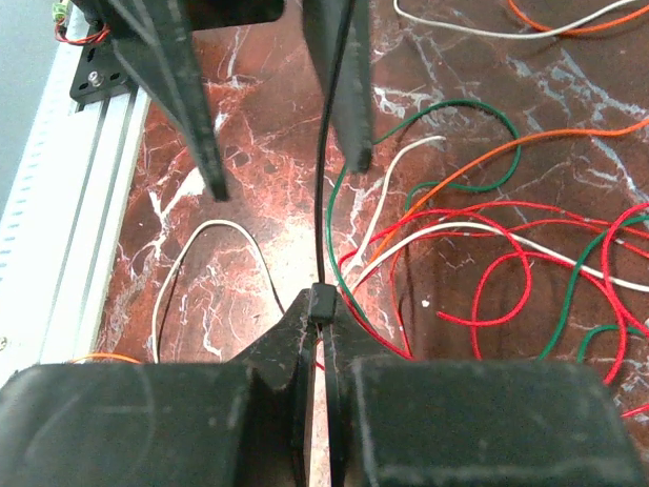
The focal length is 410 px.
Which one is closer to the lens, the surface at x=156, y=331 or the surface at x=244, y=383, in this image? surface at x=244, y=383
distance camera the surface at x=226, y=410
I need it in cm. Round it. 3
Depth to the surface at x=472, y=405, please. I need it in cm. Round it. 3
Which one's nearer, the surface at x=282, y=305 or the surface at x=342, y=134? surface at x=342, y=134
